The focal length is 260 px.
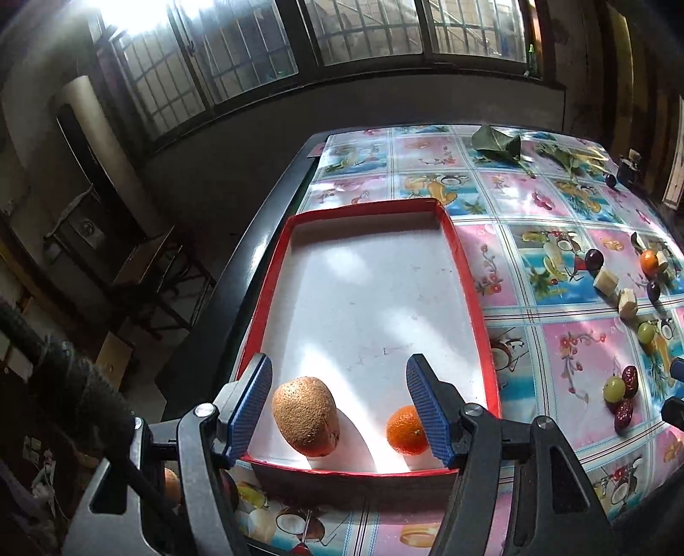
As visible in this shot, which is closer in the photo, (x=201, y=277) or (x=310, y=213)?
(x=310, y=213)

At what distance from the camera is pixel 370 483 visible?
158 millimetres

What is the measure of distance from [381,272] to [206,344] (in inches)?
8.56

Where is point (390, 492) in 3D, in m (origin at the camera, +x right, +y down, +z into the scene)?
(0.038, 0.150, 0.150)

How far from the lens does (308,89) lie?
102.4 cm

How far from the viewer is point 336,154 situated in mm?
522

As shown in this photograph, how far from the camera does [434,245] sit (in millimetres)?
294

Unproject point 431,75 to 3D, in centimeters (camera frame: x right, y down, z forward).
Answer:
(43.9, -101.5, 88.9)

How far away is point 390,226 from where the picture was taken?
0.328m

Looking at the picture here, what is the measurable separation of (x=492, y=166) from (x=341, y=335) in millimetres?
416

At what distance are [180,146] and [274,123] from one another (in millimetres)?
663

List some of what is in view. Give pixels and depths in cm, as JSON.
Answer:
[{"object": "red-rimmed white tray", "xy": [467, 273], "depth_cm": 22.4}, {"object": "small orange", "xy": [406, 429], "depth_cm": 15.1}, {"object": "brown kiwi", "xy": [305, 421], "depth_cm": 16.4}]

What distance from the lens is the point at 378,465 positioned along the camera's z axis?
16.6 cm

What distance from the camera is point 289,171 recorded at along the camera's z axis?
0.524 meters

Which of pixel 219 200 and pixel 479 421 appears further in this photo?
pixel 219 200

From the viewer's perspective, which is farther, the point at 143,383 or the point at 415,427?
the point at 143,383

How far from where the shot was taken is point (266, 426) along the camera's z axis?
203 millimetres

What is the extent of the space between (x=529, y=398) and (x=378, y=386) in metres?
0.135
